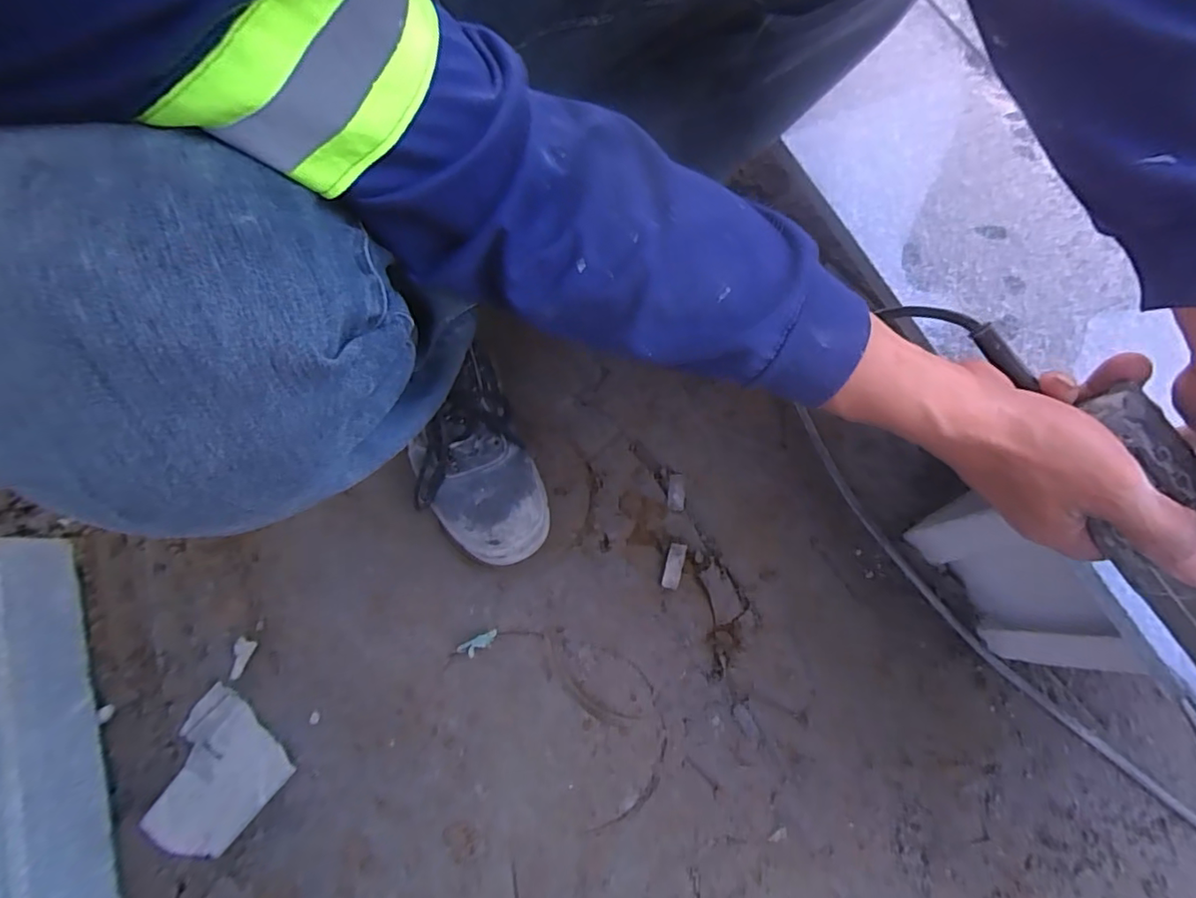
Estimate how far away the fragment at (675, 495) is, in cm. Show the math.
Opposite edges: (676, 473), (676, 512)
True span ≈ 4.1 cm
Span in the image = 512 - 473 = 39 px
Focal length ≈ 550 px
Distance = focal length × true span / span in the image = 550 × 4.1 / 39 = 57.8 cm
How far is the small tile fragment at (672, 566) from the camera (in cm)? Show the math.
Opposite edges: (679, 543), (668, 590)
True span ≈ 4.9 cm
Span in the image = √((679 - 668)² + (590 - 543)²) = 48 px
Distance = focal length × true span / span in the image = 550 × 4.9 / 48 = 56.1 cm
